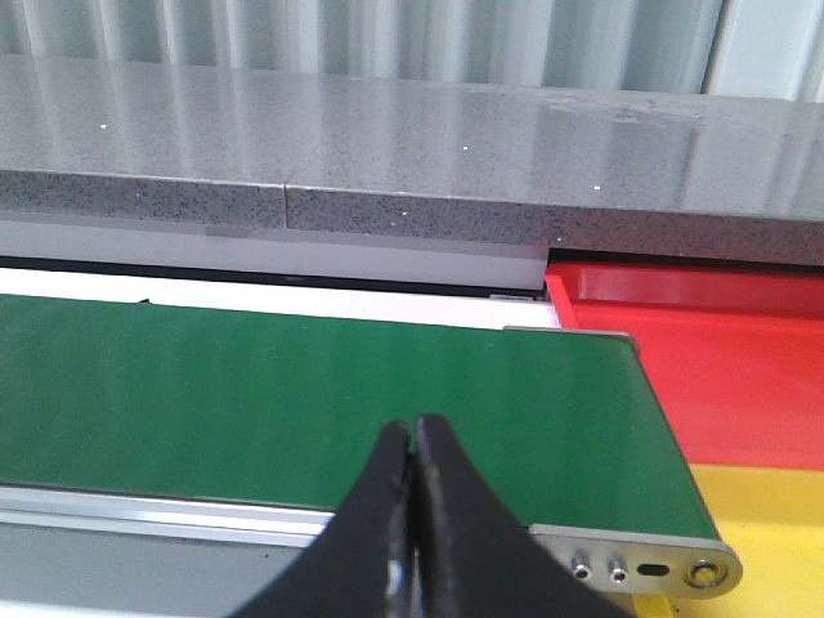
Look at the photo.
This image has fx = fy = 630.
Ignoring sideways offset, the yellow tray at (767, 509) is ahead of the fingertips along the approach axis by 7.0 inches.
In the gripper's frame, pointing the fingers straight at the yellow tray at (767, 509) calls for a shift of 7.3 inches to the right and 6.0 inches down.
